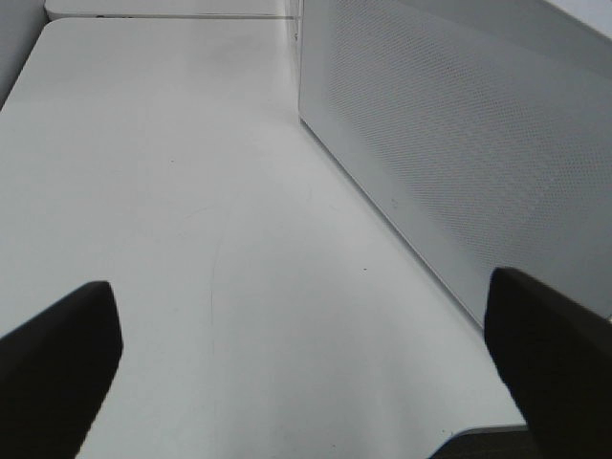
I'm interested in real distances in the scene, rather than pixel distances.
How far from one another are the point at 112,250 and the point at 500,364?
0.36 metres

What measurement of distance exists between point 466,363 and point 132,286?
26.9cm

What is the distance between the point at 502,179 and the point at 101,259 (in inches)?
12.64

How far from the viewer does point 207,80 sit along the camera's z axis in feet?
1.90

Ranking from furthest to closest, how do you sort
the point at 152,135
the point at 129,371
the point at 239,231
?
the point at 152,135 → the point at 239,231 → the point at 129,371

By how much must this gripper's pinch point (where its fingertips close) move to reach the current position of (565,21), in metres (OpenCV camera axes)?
(0.123, -0.120, 0.103)

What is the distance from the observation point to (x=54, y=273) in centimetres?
39.4

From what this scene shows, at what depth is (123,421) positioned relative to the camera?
320mm

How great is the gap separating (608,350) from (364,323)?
0.985ft

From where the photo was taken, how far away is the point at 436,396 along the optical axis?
13.35 inches

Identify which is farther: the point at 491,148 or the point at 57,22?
the point at 57,22

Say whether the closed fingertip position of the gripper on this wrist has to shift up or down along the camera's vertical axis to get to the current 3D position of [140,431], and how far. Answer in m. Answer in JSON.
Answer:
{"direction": "down", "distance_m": 0.116}

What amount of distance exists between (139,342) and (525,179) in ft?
0.95

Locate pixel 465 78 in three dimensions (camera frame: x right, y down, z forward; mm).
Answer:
(100, -81, 295)

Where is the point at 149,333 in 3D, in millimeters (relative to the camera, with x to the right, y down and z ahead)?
(-118, 95, 362)

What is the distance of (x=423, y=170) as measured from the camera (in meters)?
0.37

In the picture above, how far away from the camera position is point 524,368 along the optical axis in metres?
0.11

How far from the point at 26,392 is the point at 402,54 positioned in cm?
31.9

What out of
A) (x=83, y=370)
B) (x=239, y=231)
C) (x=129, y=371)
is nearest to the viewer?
(x=83, y=370)

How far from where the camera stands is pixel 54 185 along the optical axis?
18.06 inches

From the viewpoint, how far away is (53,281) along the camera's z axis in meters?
0.39

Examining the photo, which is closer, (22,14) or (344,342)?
(344,342)

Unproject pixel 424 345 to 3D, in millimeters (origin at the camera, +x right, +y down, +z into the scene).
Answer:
(92, 105, 363)

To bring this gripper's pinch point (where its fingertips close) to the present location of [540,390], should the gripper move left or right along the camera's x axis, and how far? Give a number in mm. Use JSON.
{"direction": "right", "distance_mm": 50}

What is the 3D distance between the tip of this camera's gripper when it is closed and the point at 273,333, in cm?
25.4

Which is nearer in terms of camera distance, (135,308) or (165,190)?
(135,308)

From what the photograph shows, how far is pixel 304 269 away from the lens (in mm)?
405
